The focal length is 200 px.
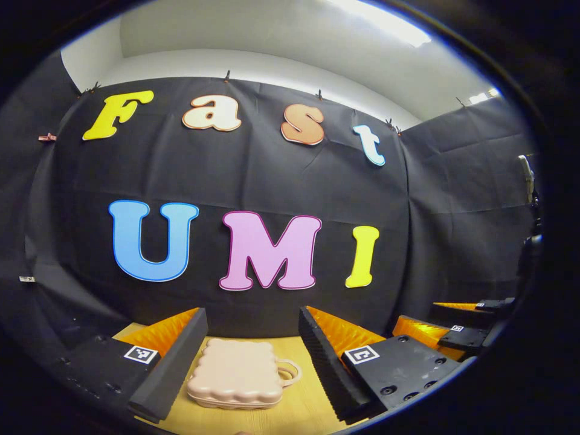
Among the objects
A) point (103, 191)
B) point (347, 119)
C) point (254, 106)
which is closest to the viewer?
point (103, 191)

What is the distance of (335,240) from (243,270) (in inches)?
15.32

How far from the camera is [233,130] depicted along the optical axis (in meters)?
0.691

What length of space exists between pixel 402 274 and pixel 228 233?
0.941 metres

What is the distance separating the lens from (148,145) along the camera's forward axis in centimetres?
57.4

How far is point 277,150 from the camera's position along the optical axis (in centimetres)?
74.6

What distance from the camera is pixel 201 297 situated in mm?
609

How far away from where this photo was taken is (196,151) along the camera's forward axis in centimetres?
64.0

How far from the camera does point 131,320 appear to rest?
0.511m

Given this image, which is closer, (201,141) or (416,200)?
(201,141)

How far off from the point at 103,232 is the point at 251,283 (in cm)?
64.7

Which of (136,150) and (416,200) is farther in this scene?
(416,200)

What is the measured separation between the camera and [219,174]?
663 millimetres

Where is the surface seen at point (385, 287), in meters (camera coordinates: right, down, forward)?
(0.519, 0.406, 0.880)

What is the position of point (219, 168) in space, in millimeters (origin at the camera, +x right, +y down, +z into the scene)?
(-254, -205, 664)

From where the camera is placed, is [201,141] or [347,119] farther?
[347,119]

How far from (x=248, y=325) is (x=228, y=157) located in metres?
0.750

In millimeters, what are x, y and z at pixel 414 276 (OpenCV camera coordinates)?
(759, 381, 942)

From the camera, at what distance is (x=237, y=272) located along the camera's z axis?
0.658m

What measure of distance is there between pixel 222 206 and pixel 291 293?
0.457m

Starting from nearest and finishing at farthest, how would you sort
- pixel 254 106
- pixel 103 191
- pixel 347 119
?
pixel 103 191 < pixel 254 106 < pixel 347 119

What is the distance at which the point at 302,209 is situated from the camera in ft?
2.487

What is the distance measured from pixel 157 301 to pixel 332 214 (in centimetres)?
80.7
